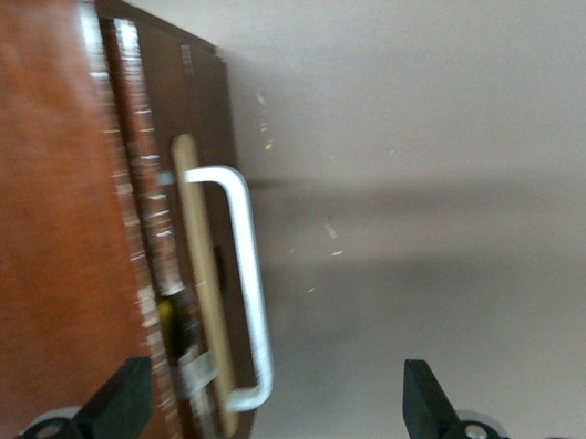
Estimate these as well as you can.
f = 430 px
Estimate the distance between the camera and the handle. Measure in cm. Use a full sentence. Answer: The handle appears at a camera distance of 26.4 cm.
